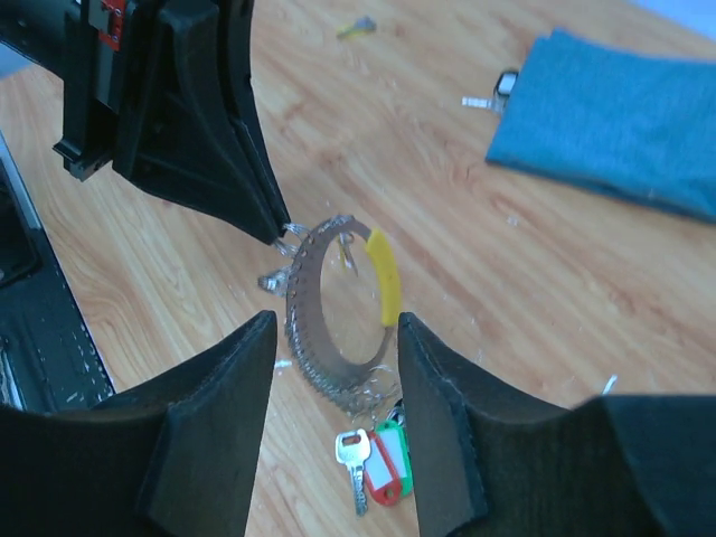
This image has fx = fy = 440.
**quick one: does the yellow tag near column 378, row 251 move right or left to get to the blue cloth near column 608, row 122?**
right

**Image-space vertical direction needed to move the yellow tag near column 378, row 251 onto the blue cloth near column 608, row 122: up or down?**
up

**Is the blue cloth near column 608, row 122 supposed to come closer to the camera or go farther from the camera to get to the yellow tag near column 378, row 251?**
closer

